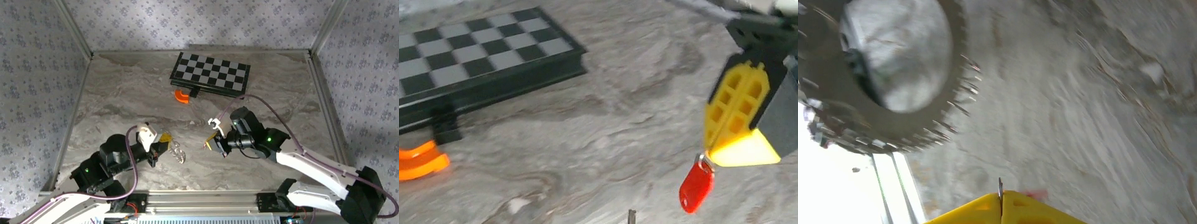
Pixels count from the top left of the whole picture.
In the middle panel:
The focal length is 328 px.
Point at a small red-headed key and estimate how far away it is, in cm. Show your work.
Position in the image: (695, 187)
Endpoints: (685, 211), (709, 162)
Apparent size = √((709 − 685)² + (211 − 162)²) = 55 px
Real size ≈ 3.8 cm
Depth = focal length × real size ÷ apparent size = 328 × 3.8 ÷ 55 = 22.7 cm
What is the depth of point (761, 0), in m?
0.163
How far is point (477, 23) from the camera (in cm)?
54.7
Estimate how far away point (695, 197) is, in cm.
21.7
